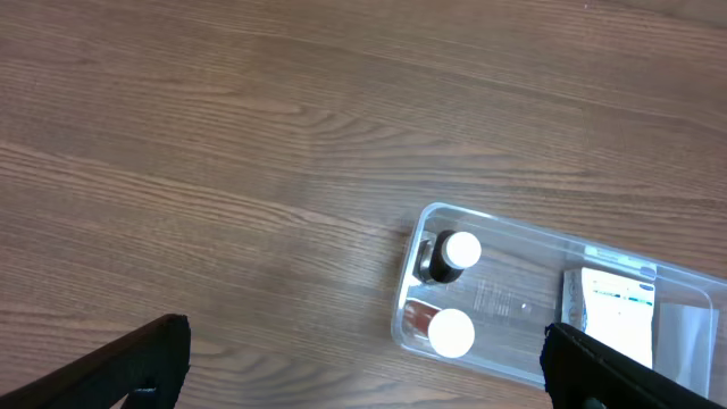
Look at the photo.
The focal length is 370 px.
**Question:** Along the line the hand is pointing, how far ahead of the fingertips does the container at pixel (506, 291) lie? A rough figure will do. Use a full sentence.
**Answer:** The forward distance from the fingertips along the gripper's axis to the container at pixel (506, 291) is 10 in.

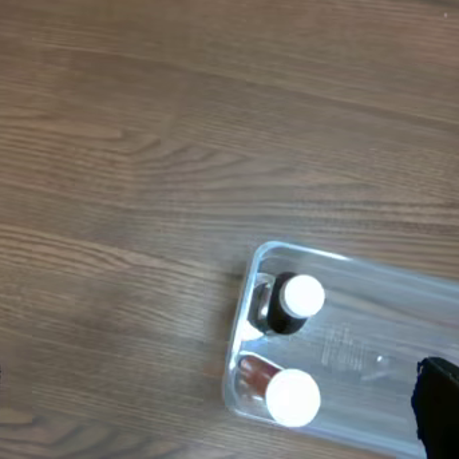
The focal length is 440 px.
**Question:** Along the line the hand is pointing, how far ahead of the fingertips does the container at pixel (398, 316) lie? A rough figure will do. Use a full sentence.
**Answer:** The forward distance from the fingertips along the gripper's axis to the container at pixel (398, 316) is 11 in.

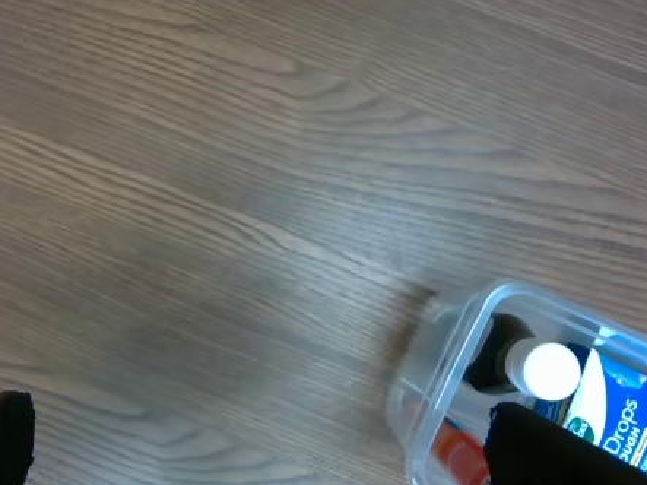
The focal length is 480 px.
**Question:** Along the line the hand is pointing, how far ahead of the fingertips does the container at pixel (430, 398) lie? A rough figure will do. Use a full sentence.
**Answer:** The forward distance from the fingertips along the gripper's axis to the container at pixel (430, 398) is 5 in.

